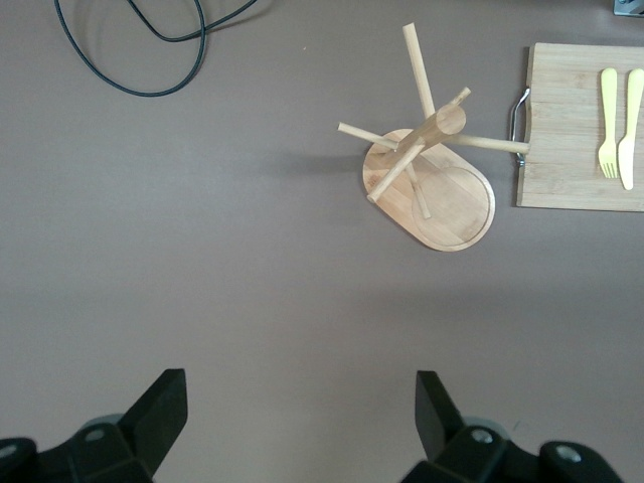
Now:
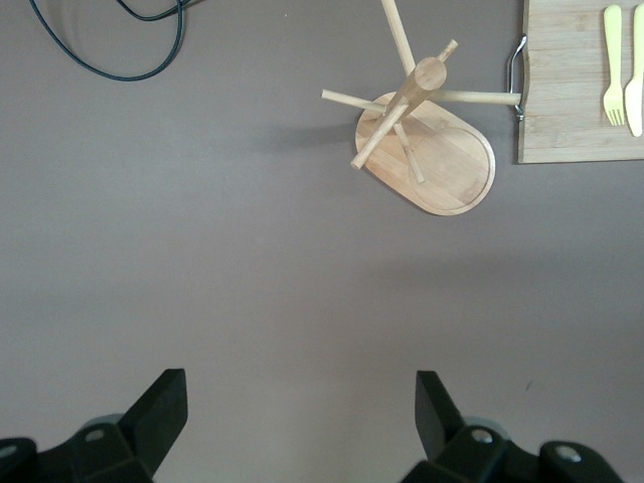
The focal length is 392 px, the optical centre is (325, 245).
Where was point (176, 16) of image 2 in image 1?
[199, 40]
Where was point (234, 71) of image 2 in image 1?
[250, 96]
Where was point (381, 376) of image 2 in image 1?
[371, 407]
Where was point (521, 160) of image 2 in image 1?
[520, 203]
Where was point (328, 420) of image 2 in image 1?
[314, 449]
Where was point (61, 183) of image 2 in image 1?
[66, 190]
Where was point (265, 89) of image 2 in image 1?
[278, 115]
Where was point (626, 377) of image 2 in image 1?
[611, 423]
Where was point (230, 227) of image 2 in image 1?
[232, 247]
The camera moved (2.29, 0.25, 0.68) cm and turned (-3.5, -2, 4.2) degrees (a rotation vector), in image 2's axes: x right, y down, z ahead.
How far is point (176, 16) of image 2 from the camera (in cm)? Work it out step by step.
Match in image 1: (199, 40)
Lens distortion: small
With the camera's turn undone = (199, 40) rotated by (3.5, 2, -4.2) degrees = (194, 21)
Parallax in x = 194 − 176 = 18 px
Pixels from centre = 194 − 325 = -131 px
Depth = (focal length × move right − pixels from centre × move ahead) / parallax = (392 × 2.29 − (-131) × 0.68) / 18 = (897.68 − (-89.08)) / 18 = 986.76 / 18 = 54.8 cm
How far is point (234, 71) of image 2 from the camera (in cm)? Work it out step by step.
Match in image 1: (250, 96)
Lens distortion: small
With the camera's turn undone = (250, 96) rotated by (3.5, 2, -4.2) degrees = (251, 75)
Parallax in x = 251 − 234 = 17 px
Pixels from centre = 251 − 325 = -74 px
Depth = (focal length × move right − pixels from centre × move ahead) / parallax = (392 × 2.29 − (-74) × 0.68) / 17 = (897.68 − (-50.32)) / 17 = 948 / 17 = 55.8 cm
